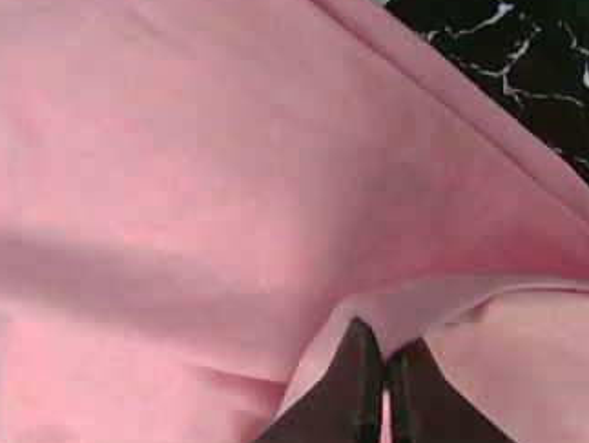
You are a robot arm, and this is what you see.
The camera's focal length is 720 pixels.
Seen from the camera, the surface at column 365, row 150 lies at a depth of 0.188 meters.
The distance from the camera to the surface at column 518, row 279 exceeds that to the surface at column 392, row 389 by 0.066 meters.
Along the camera's viewing axis, the surface at column 445, row 354 is 0.190 meters out.
The difference in camera distance, the surface at column 53, row 245 minus the surface at column 228, row 41, is 0.056 meters.
